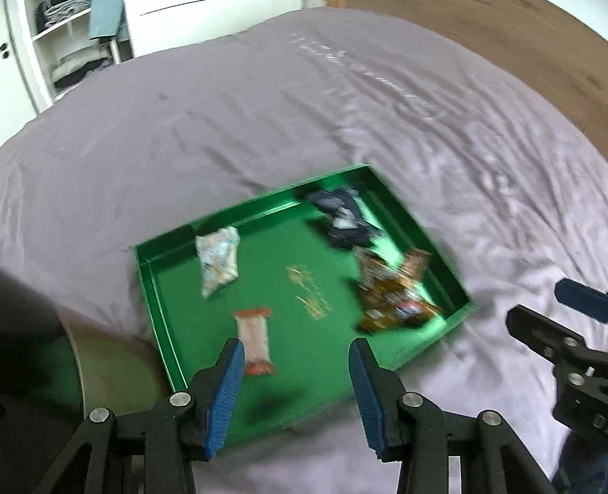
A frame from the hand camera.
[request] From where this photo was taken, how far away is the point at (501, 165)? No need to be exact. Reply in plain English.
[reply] The point at (501, 165) lies at roughly 15 inches from the camera.
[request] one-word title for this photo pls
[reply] Sorting
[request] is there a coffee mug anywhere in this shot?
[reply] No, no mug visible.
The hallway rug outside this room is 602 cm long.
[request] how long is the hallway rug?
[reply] The hallway rug is 602 cm long.
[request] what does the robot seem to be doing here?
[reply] Picking or sorting wrapped items.
